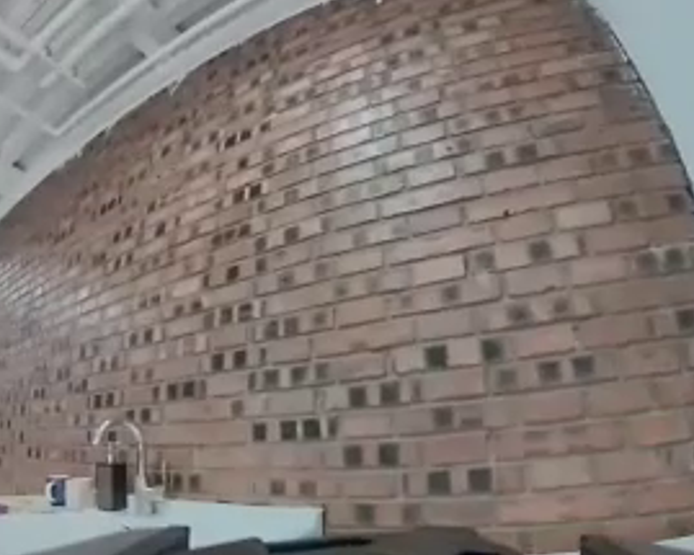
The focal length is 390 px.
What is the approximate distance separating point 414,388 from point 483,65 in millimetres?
815

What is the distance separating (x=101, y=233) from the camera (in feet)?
4.721

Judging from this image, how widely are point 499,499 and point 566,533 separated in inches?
5.19

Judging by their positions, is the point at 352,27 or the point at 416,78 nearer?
the point at 416,78

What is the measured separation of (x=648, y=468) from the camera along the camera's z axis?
490mm

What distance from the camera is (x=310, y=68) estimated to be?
3.967ft

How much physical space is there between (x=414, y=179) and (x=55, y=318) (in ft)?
4.922

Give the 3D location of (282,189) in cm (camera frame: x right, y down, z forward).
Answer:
(-17.3, -23.7, 105.6)

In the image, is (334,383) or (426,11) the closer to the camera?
(334,383)

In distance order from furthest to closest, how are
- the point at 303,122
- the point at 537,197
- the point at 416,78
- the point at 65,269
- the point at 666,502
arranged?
the point at 65,269, the point at 303,122, the point at 416,78, the point at 537,197, the point at 666,502

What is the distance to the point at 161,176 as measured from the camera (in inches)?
53.74

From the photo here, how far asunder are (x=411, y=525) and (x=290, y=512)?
0.845 ft

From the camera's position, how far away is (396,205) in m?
0.883

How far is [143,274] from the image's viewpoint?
121.4 centimetres

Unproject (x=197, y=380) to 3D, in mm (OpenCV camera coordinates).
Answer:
(-392, 258, 963)

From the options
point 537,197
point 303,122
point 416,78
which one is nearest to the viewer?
point 537,197

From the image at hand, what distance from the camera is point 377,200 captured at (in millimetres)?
909

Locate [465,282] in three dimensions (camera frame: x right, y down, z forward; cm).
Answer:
(23.2, 0.6, 74.9)

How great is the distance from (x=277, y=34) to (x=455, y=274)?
3.913 ft

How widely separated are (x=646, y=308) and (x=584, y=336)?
5.04 inches

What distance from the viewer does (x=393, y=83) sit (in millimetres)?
1030

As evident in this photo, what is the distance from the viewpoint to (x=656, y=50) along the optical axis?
0.625 metres

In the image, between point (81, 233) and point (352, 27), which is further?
point (81, 233)
